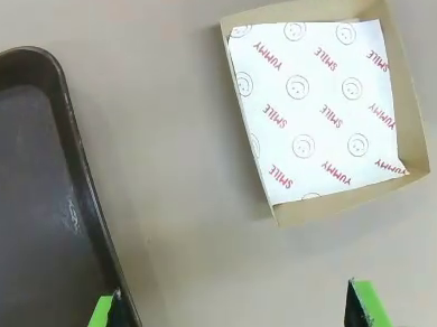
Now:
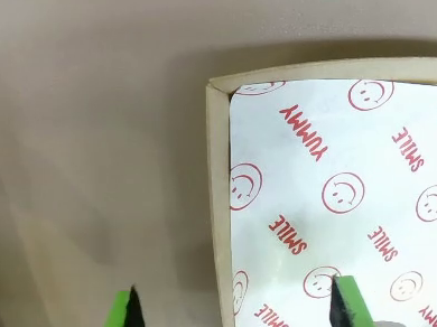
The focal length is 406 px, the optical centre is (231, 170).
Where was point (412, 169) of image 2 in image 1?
[332, 69]
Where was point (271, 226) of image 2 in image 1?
[264, 111]
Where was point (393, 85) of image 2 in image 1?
[305, 24]
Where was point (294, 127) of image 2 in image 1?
[262, 53]
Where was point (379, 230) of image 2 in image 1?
[325, 107]
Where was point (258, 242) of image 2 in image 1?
[259, 120]
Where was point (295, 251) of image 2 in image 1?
[281, 126]
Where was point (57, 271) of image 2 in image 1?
[142, 166]
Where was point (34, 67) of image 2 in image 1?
[125, 44]
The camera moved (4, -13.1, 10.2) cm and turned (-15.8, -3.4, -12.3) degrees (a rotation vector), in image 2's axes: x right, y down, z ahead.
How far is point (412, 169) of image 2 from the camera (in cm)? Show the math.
In image 1: (332, 69)
Lens distortion: too large to triangulate
Depth by eye ≈ 15.4 cm
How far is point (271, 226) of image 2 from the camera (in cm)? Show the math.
In image 1: (264, 111)
Lens distortion: small
Corrected for the turn = (264, 111) rotated by (15.8, 3.4, 12.3) degrees = (318, 1)
Shift in y = 1 - 226 = -225 px
Pixels from centre = 1 - 170 = -169 px
Depth = (focal length × move down - pixels from centre × move ahead) / shift = (406 × (-13.1) - (-169) × 10.2) / (-225) = (-5318.6 - (-1723.8)) / (-225) = -3594.8 / (-225) = 16.0 cm
